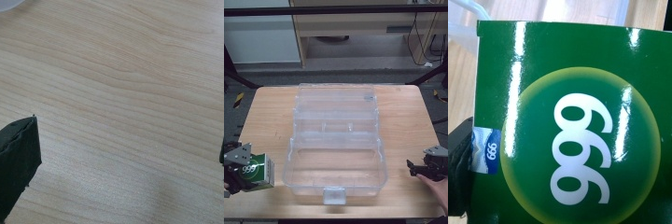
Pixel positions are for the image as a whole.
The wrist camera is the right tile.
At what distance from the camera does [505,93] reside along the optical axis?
0.07 m

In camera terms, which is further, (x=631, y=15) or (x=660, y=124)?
(x=631, y=15)

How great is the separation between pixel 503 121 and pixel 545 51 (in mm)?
29

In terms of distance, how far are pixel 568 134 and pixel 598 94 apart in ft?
0.06

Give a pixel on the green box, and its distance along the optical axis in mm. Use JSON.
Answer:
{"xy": [580, 135], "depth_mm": 72}

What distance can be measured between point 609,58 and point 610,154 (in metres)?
0.03

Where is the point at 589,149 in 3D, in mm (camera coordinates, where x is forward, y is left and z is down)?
(72, -10, 13)

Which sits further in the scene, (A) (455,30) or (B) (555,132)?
(A) (455,30)

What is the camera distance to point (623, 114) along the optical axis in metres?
0.07

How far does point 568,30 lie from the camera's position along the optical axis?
73mm

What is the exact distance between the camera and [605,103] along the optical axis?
73 mm

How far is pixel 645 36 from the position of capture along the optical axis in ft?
0.24

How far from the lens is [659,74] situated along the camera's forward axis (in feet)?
0.24

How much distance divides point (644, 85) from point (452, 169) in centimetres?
7.1

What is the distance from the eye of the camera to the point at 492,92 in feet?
0.24

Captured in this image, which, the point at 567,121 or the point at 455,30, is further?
the point at 455,30

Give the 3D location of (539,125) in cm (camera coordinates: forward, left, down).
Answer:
(7.2, 0.8, 0.5)

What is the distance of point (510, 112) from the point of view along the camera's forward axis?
2.83 inches
